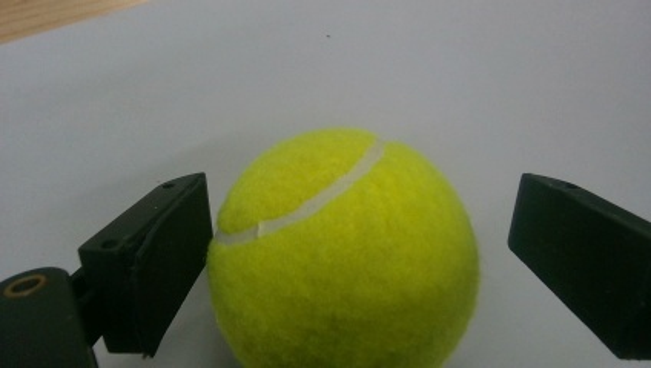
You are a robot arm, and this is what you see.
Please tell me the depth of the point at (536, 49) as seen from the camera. Looks like 18.8cm.
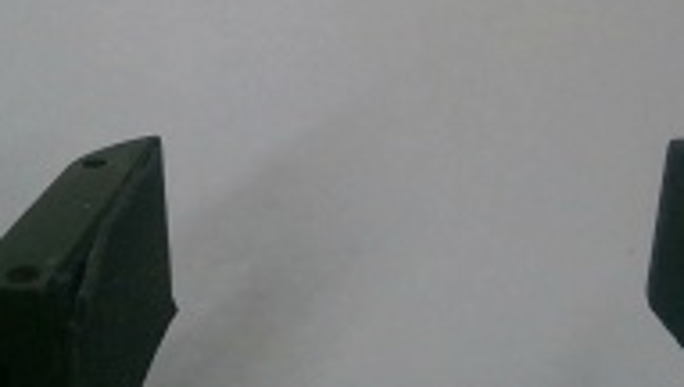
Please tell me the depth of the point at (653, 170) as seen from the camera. Looks like 20.4cm.
